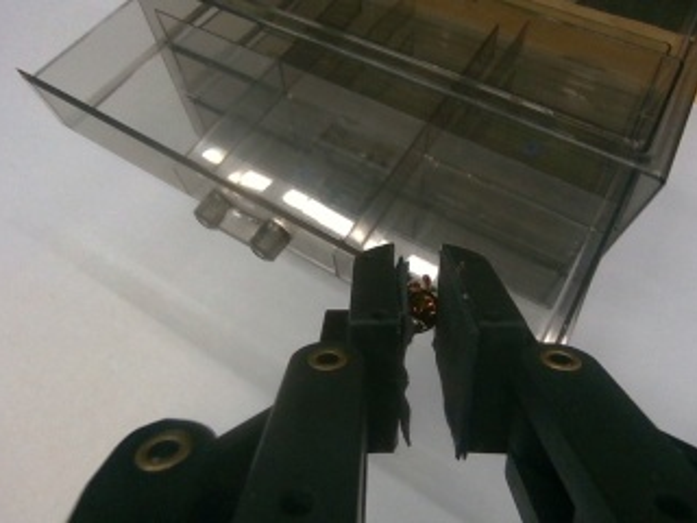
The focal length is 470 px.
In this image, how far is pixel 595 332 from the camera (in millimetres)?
226

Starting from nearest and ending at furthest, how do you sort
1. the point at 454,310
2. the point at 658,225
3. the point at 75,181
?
the point at 454,310
the point at 658,225
the point at 75,181

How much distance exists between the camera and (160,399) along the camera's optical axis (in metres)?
0.223

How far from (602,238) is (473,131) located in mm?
61

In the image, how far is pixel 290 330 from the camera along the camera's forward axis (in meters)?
0.236

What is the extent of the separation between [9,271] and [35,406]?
8.1 centimetres

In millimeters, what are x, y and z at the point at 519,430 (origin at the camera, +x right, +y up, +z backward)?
(27, -27, -73)

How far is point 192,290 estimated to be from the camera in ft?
0.820

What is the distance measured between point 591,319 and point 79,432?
0.248 meters

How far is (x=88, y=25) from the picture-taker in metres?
0.366

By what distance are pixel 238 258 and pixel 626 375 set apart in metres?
0.202

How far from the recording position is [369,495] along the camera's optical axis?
0.651ft

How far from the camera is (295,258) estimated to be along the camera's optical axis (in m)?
0.256

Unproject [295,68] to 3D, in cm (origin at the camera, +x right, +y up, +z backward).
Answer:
(-2.2, 8.1, -20.1)

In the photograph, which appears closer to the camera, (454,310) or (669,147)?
(454,310)

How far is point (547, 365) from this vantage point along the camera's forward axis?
0.069 meters
